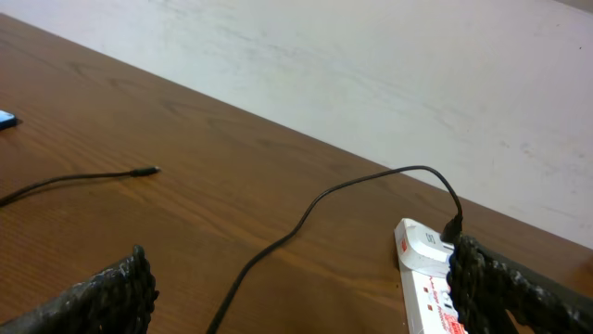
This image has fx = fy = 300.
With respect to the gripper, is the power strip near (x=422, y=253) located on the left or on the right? Right
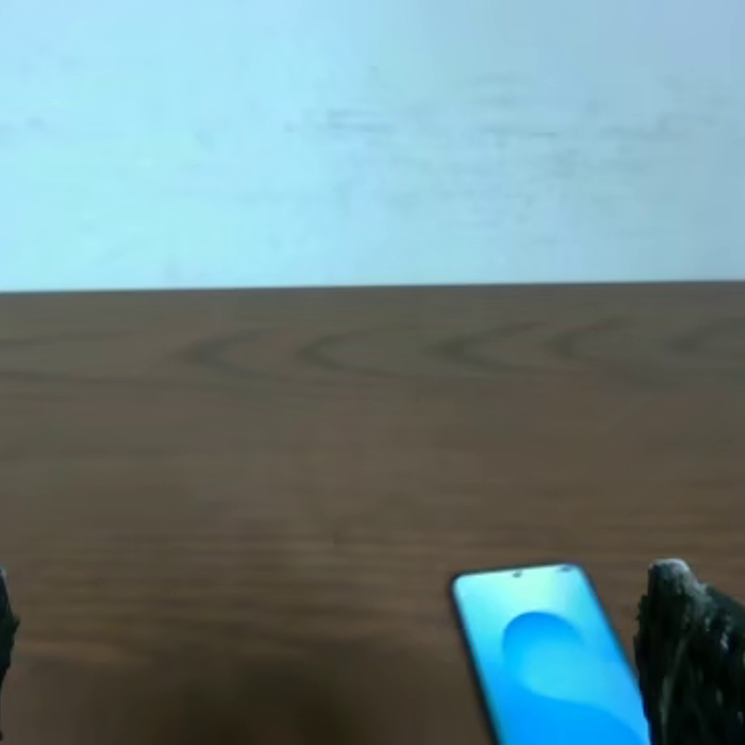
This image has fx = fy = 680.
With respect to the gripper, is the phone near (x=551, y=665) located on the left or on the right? Right
